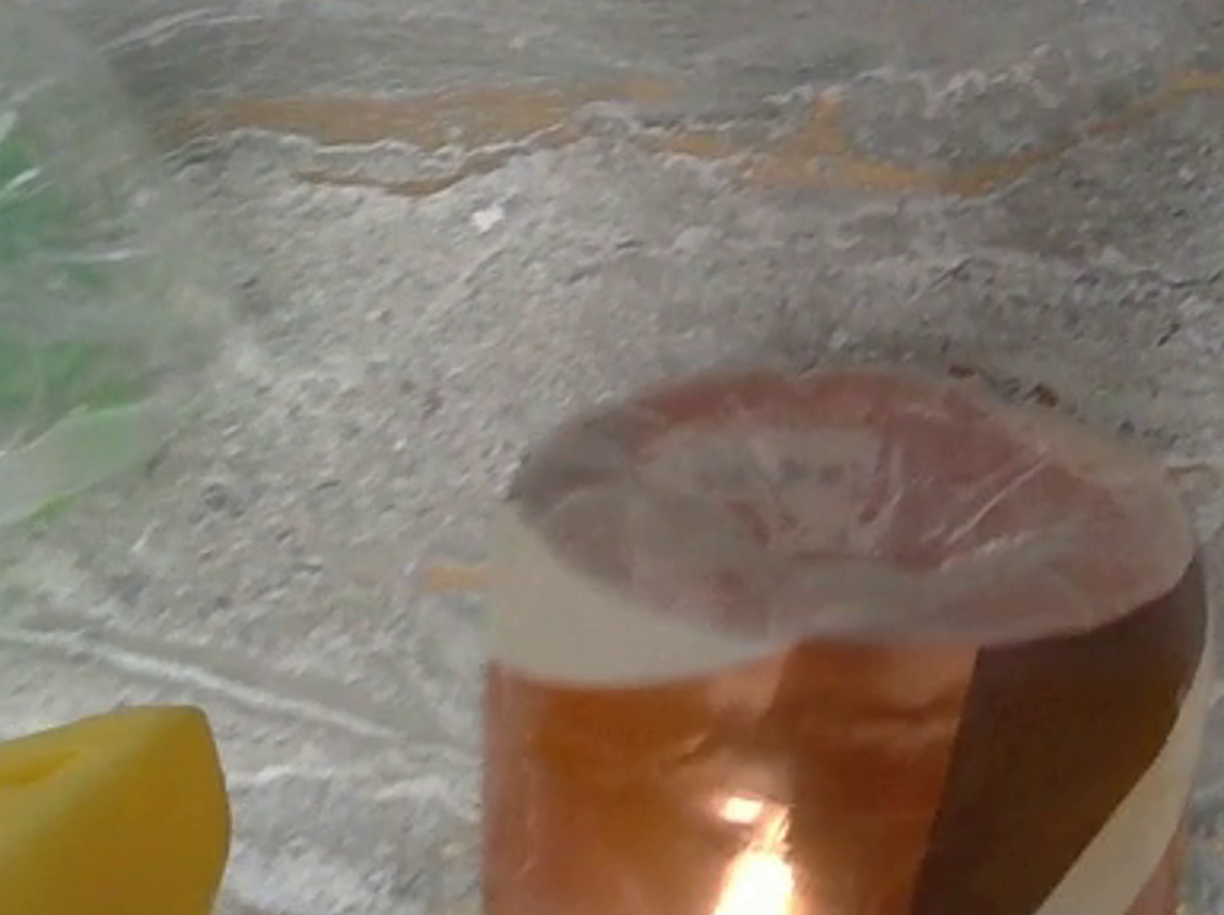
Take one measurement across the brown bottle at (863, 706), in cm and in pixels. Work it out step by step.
True size: about 5.3 cm
Opposite edges: (488, 706), (1203, 706)
Size in the image = 1203 - 488 = 715 px
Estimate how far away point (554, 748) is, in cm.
8.8
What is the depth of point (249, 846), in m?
0.165
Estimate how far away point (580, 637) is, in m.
0.089
